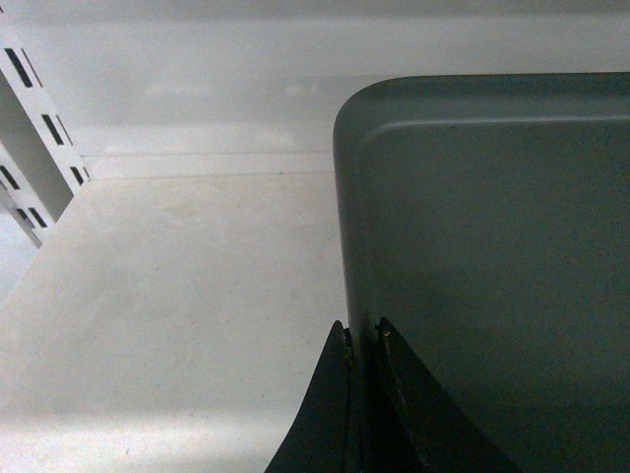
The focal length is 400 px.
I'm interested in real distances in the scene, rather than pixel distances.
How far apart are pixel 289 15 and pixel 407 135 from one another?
17.7 cm

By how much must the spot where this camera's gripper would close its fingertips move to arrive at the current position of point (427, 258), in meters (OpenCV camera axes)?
(0.023, -0.019, 0.020)

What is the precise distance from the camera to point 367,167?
14.5cm

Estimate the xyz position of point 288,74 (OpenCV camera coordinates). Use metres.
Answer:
(-0.027, -0.130, 0.302)

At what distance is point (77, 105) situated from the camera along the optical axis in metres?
0.319

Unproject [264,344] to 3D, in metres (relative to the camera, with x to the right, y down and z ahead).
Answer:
(-0.036, 0.060, 0.238)

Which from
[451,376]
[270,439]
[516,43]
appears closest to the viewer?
[451,376]

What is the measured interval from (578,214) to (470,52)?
210 millimetres

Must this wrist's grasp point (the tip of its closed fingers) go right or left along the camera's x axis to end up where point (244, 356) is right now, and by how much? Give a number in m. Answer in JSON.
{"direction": "left", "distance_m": 0.055}

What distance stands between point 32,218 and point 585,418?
1.577 feet

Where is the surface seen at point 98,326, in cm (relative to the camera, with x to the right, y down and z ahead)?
(-14.3, 5.2, 25.0)

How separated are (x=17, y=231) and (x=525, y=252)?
472mm

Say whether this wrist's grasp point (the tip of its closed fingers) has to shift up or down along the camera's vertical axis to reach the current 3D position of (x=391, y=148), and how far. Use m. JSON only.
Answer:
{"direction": "up", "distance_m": 0.059}

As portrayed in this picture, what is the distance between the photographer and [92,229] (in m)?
0.316

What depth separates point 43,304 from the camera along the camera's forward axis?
263mm

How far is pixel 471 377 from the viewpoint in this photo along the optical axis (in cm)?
9.6

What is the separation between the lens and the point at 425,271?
11.7 cm

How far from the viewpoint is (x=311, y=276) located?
10.81 inches

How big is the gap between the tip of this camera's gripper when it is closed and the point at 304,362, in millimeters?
138

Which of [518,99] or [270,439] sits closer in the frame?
[518,99]

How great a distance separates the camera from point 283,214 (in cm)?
32.1

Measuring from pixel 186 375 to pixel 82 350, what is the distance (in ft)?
0.231

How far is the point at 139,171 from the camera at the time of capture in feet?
1.176

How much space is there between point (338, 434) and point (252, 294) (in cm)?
20.7

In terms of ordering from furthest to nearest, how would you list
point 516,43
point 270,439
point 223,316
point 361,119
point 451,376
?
point 516,43 > point 223,316 > point 270,439 > point 361,119 > point 451,376

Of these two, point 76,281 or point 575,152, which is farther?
point 76,281

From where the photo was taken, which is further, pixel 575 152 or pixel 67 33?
pixel 67 33
